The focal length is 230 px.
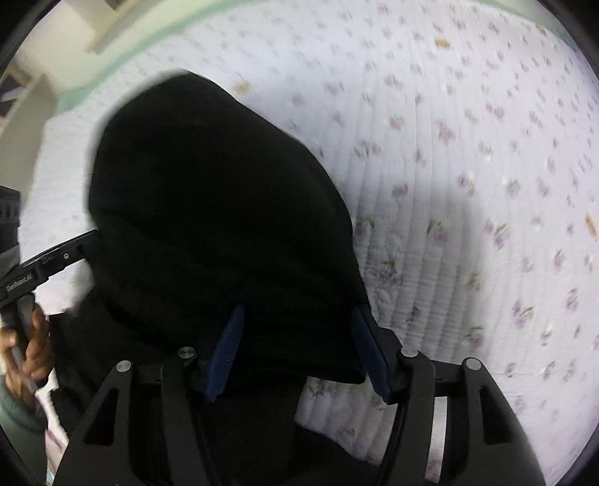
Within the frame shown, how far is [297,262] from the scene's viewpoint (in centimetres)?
12.4

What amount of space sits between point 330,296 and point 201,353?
0.076 meters

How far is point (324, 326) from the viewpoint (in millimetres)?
126

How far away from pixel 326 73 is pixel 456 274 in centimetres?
22.8

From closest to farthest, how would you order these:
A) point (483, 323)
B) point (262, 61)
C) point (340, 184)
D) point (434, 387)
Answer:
point (434, 387) < point (483, 323) < point (340, 184) < point (262, 61)

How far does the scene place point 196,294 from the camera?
0.119 m

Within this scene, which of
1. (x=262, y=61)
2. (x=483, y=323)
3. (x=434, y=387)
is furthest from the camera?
(x=262, y=61)

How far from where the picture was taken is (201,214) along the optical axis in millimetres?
115

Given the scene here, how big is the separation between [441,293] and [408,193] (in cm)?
7.4

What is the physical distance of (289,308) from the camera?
124 mm

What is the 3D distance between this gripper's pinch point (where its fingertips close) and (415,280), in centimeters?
7.7

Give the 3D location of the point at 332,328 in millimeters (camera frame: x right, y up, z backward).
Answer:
(19, -45, -127)

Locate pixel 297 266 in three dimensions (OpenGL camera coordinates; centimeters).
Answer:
(-0.1, -0.9, -12.4)

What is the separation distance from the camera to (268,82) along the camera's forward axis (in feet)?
0.704

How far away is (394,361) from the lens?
0.244 feet

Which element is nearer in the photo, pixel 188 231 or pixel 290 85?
pixel 188 231

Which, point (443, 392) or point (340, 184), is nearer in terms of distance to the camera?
point (443, 392)

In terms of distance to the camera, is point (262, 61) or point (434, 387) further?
point (262, 61)

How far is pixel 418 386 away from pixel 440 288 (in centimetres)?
9.1

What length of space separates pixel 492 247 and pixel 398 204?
7.9cm

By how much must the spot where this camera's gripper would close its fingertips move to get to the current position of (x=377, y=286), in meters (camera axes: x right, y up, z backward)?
(0.050, 0.013, -0.013)

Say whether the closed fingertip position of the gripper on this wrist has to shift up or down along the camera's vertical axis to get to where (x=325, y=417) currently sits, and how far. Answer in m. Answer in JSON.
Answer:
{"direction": "down", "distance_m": 0.083}

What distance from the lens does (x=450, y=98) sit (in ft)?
0.474

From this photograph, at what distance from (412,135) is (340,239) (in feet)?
0.377

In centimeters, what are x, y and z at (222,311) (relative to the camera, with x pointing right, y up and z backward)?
(-4.2, -3.4, -12.0)

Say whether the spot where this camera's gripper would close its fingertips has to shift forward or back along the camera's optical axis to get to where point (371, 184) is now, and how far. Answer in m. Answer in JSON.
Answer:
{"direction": "forward", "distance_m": 0.029}

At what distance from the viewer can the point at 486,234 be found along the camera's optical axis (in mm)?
122
